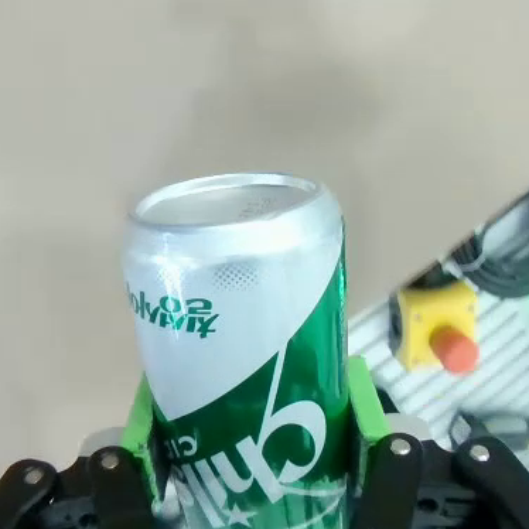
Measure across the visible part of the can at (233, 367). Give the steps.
Real size ~ 4.8 cm
Opposite edges: (146, 370), (344, 365)
Size in the image = sqrt((344 - 146)**2 + (370 - 365)**2) = 198 px
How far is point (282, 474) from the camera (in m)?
0.118
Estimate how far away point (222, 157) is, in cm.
30.5
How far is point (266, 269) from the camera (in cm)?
10.1
